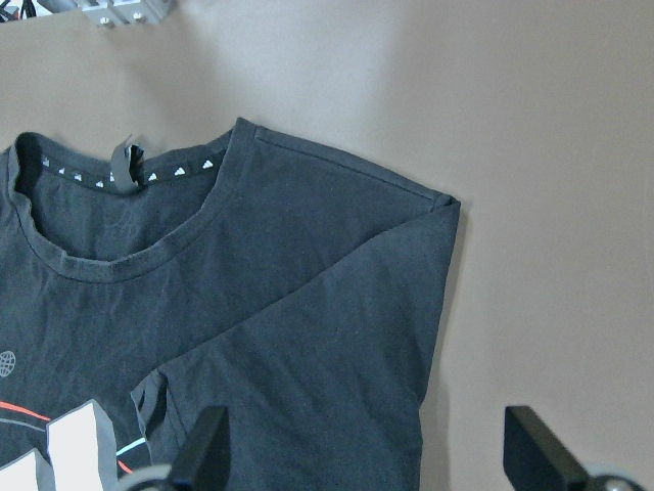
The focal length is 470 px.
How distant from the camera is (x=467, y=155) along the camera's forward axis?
276 millimetres

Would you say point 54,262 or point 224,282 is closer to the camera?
point 224,282

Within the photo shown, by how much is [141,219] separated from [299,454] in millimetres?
187

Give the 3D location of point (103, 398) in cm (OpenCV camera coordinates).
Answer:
(-14.1, 9.7, 29.7)

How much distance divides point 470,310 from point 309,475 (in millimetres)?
120

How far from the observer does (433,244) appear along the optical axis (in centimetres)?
25.8

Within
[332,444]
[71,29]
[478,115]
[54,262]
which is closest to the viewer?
[332,444]

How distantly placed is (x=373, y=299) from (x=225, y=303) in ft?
0.309

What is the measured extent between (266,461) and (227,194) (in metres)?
0.163

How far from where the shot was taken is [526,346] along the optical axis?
0.234 metres

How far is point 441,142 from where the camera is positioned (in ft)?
0.934

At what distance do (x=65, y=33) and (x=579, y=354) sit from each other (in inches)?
18.70

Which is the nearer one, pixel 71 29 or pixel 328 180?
pixel 328 180

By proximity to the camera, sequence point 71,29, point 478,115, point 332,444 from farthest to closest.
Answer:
point 71,29
point 478,115
point 332,444

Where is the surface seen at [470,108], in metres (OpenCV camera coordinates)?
(0.086, -0.081, 0.285)

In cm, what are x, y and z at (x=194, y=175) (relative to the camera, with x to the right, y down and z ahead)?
(-9.0, -4.6, 31.9)

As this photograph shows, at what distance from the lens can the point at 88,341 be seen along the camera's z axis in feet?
1.027

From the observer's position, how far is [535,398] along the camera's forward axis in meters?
0.227

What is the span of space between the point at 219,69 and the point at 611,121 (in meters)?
0.267

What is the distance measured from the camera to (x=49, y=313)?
0.328 metres

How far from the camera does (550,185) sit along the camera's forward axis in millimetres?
255

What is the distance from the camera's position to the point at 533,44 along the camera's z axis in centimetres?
28.6

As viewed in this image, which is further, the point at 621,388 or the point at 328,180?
the point at 328,180
